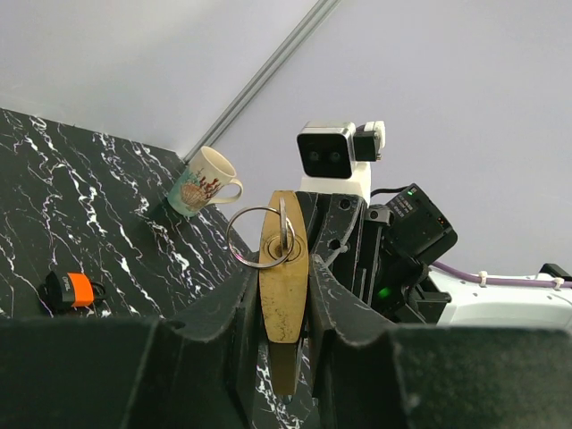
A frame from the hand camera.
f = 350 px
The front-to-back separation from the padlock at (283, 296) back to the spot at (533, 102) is 0.60m.
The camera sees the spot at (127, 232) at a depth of 0.59m.
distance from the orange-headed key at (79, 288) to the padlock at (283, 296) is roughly 0.39m
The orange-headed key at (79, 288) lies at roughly 0.42m from the camera.
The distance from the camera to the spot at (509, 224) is 0.73m.
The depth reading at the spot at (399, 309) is 0.33m.
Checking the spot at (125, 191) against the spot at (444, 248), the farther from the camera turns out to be the spot at (125, 191).
